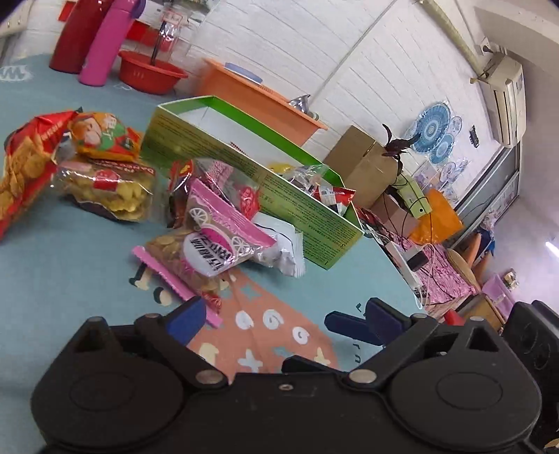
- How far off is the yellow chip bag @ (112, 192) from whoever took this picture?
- Approximately 16.3 centimeters
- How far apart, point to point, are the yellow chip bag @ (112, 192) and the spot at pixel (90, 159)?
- Approximately 3.9 centimeters
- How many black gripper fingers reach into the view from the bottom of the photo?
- There are two black gripper fingers.
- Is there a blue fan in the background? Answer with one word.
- Yes
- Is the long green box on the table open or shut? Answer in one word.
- Open
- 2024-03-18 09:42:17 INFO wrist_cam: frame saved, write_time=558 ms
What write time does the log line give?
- 558 ms
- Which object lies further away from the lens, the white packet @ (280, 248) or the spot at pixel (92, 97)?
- The spot at pixel (92, 97)
